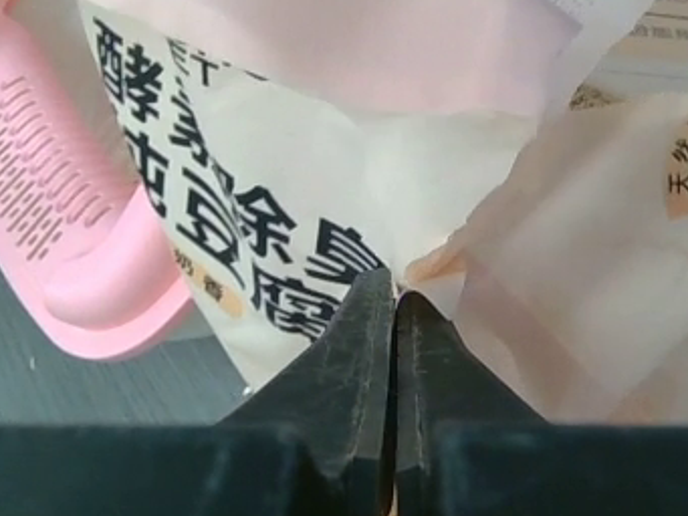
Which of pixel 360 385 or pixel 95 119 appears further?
pixel 95 119

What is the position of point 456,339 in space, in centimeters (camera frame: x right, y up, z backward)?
(1.6, -1.1, -10.8)

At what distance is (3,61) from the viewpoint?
0.46 m

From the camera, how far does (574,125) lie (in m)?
0.14

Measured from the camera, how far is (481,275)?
0.14 m

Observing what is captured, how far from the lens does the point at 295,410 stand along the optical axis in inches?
3.38

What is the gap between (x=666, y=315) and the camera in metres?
0.16

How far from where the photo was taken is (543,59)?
0.11 metres

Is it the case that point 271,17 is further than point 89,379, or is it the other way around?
point 89,379

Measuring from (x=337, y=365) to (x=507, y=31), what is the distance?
54 mm

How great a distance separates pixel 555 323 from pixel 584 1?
0.197 feet

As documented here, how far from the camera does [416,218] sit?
0.13 meters

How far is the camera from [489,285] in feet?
0.47

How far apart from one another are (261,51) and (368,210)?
4.0 cm

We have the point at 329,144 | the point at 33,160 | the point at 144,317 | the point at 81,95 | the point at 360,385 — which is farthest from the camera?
the point at 81,95

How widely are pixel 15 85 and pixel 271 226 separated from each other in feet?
1.11

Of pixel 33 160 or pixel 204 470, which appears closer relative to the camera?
pixel 204 470

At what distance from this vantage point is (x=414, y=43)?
11.5 cm

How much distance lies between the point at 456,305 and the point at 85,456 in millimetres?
107

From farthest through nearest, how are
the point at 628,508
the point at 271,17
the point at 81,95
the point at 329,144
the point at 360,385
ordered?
the point at 81,95 → the point at 329,144 → the point at 271,17 → the point at 360,385 → the point at 628,508

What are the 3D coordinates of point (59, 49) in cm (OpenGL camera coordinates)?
(-16.7, 12.3, -47.1)

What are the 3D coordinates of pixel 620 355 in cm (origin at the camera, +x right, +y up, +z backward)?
(5.5, -1.9, -15.5)
